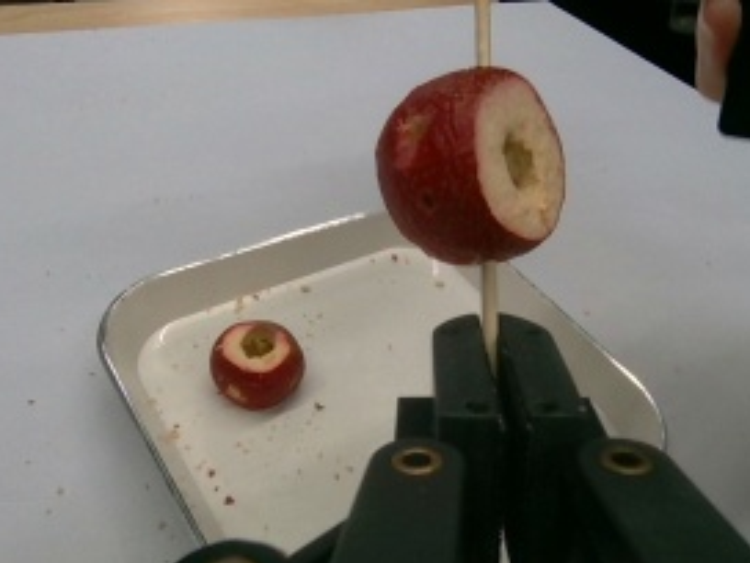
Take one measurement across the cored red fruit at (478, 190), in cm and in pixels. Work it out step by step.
True size ~ 2.4 cm
Edge pixels: (441, 79), (501, 259)
Size in the image = sqrt((501 - 441)**2 + (259 - 79)**2) = 190 px
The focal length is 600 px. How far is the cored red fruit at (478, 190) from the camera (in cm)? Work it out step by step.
Depth = focal length * true size / size in the image = 600 * 2.4 / 190 = 7.6 cm
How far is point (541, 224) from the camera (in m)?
0.080
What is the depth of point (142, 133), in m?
0.294
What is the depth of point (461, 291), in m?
0.254
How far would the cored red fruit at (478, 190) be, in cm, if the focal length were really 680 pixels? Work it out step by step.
Depth = focal length * true size / size in the image = 680 * 2.4 / 190 = 8.6 cm
